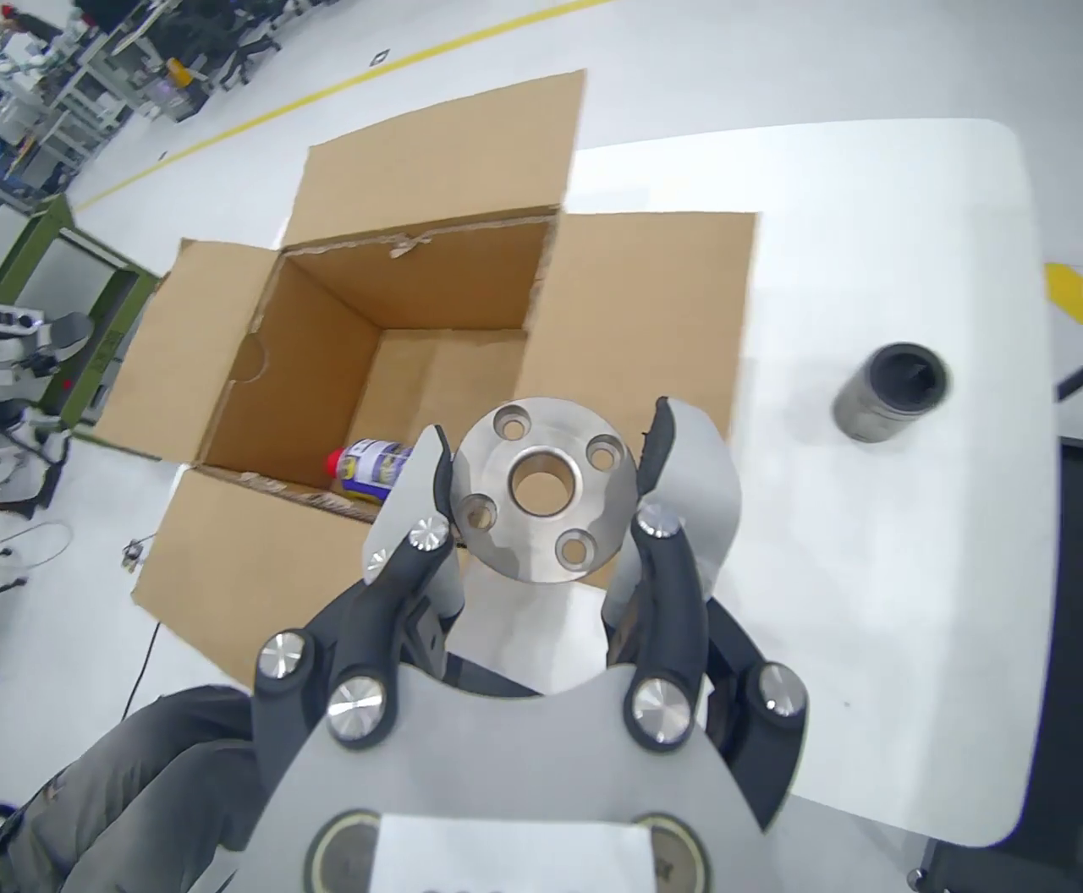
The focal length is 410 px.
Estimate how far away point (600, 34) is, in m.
1.645
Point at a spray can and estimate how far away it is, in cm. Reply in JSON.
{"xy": [372, 469], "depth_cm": 38.6}
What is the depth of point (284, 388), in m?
0.420
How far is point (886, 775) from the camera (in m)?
0.243
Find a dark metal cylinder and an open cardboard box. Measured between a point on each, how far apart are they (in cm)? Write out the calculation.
Dark metal cylinder: at (888, 391), depth ≈ 25.1 cm
Open cardboard box: at (651, 279), depth ≈ 23.9 cm
Difference across the image ≈ 17.6 cm
Depth difference = 25.1 − 23.9 = 1.2 cm
Straight-line distance = √(difference across the image² + depth difference²) = √(17.6² + 1.2²) = 17.6 cm
